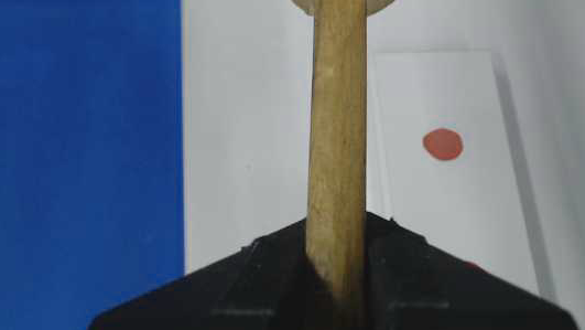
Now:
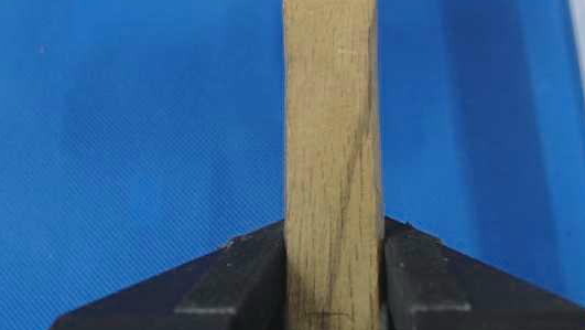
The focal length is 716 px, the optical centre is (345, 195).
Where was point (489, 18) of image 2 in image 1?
[114, 181]
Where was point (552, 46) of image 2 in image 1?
[165, 203]
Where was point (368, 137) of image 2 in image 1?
moved
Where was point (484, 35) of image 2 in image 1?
[107, 196]
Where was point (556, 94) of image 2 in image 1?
[162, 244]
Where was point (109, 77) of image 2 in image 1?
out of view
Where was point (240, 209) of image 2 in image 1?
out of view
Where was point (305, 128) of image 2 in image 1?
moved
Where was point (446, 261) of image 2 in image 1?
on the gripper
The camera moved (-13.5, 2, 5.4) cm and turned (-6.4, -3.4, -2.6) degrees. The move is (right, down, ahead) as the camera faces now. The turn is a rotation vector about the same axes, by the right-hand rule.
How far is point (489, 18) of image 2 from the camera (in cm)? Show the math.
In image 1: (114, 181)
Lens distortion: small
Corrected for the turn = (114, 181) rotated by (6.4, 3.4, 2.6) degrees = (161, 92)
Parallax in x = 161 - 489 = -328 px
Pixels from centre = 161 - 345 = -184 px
Depth = (focal length · move right - pixels from centre · move ahead) / parallax = (716 · (-13.5) - (-184) · 5.4) / (-328) = (-9666 - (-993.6)) / (-328) = -8672.4 / (-328) = 26.4 cm
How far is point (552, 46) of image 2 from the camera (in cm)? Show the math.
In image 1: (165, 203)
Lens distortion: small
Corrected for the turn = (165, 203) rotated by (6.4, 3.4, 2.6) degrees = (210, 116)
Parallax in x = 210 - 552 = -342 px
Pixels from centre = 210 - 345 = -135 px
Depth = (focal length · move right - pixels from centre · move ahead) / parallax = (716 · (-13.5) - (-135) · 5.4) / (-342) = (-9666 - (-729)) / (-342) = -8937 / (-342) = 26.1 cm
